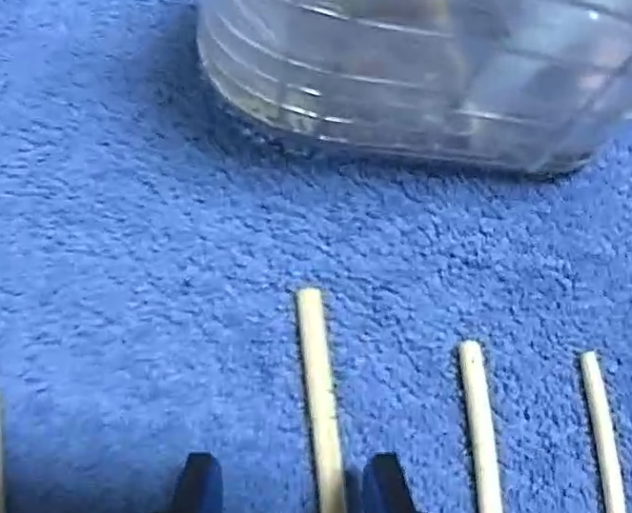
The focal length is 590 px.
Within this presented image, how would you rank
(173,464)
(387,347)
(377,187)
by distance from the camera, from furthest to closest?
(377,187) → (387,347) → (173,464)

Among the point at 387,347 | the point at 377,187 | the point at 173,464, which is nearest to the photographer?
the point at 173,464

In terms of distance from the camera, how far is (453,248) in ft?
0.551

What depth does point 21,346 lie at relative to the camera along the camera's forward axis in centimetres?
13.4

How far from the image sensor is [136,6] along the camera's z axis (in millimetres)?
190

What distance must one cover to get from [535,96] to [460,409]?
8.7 cm

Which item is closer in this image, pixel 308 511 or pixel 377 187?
pixel 308 511

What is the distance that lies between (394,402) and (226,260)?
0.057 metres

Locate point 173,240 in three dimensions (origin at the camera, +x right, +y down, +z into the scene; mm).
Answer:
(-38, -5, 154)

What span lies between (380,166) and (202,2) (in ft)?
0.235

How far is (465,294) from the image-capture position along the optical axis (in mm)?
163

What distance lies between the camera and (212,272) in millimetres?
152

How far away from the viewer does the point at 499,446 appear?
0.478ft

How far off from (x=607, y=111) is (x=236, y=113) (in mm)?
110

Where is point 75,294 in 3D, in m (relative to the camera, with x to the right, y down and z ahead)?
(-0.062, 0.009, 0.143)

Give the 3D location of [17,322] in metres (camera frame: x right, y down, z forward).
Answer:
(-0.077, 0.016, 0.136)

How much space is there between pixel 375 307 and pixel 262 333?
0.031 metres

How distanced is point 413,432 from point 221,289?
61 millimetres

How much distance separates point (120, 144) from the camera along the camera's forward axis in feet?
0.538

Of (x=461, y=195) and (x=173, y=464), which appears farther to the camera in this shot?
(x=461, y=195)

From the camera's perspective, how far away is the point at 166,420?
13.4 centimetres

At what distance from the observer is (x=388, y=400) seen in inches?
5.71

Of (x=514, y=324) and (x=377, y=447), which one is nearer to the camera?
(x=377, y=447)
